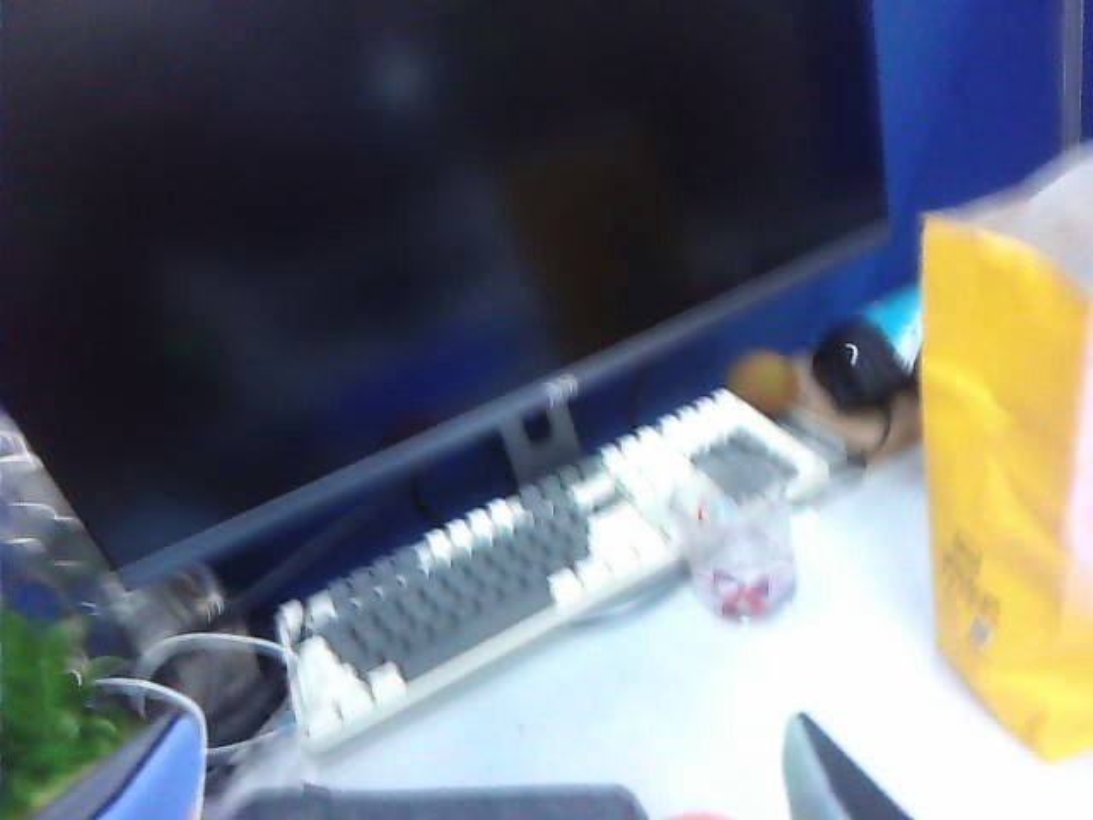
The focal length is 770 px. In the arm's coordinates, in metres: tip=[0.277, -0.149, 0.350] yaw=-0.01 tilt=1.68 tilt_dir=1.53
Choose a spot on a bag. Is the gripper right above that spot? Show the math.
Bag: at (1008, 515)
Going straight down, the gripper lands: below the image
Gap right in the image: about 0.165 m
Gap up in the image: about 0.240 m
Image right, in the arm's axes = (cos(yaw), sin(yaw)) = (cos(-0.01), sin(-0.01)) = (1.000, -0.010)
Image up, in the arm's axes = (-sin(yaw), cos(yaw)) = (0.010, 1.000)
Move = gap right * image right + gap up * image up = 0.165 * (1.000, -0.010) + 0.240 * (0.010, 1.000) = (0.167, 0.238) m
Target = tip + move = (0.277, -0.149) + (0.167, 0.238) = (0.444, 0.089) m
Distance to move = sqrt(0.167^2 + 0.238^2) = 0.291 m
Lined up (within 0.02 m)? 0.291 >= 0.02, so no
